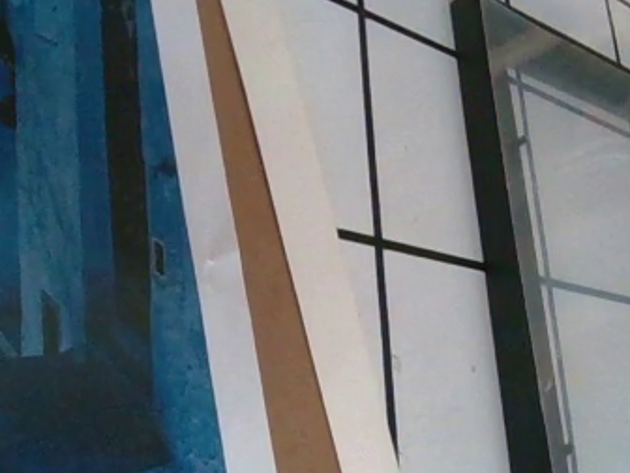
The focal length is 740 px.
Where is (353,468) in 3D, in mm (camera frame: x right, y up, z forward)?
(12, -73, 230)

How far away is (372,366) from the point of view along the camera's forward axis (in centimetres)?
24.8

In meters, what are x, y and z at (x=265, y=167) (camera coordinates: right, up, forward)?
(-0.016, 0.022, 0.247)

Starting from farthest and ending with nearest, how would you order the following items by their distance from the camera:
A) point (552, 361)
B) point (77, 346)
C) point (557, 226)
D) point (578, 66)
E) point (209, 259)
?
point (578, 66), point (557, 226), point (552, 361), point (209, 259), point (77, 346)

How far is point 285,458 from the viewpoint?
21.6cm

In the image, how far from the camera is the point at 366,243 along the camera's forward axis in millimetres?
266

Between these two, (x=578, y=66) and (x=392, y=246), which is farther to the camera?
(x=578, y=66)

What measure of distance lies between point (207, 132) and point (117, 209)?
4.3cm

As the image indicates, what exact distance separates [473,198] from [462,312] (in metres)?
0.053

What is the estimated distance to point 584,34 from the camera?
1.377ft

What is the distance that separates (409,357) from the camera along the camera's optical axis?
0.859 feet

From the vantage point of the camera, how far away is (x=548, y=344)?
303 mm

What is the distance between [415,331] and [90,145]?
0.129 m

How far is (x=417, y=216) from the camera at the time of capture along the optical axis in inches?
11.30

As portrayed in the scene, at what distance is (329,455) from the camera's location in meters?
0.226

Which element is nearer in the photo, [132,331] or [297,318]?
[132,331]

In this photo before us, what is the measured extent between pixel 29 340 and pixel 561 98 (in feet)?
0.972

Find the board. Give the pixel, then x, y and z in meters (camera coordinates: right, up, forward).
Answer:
(278,449), at (-0.011, -0.063, 0.215)
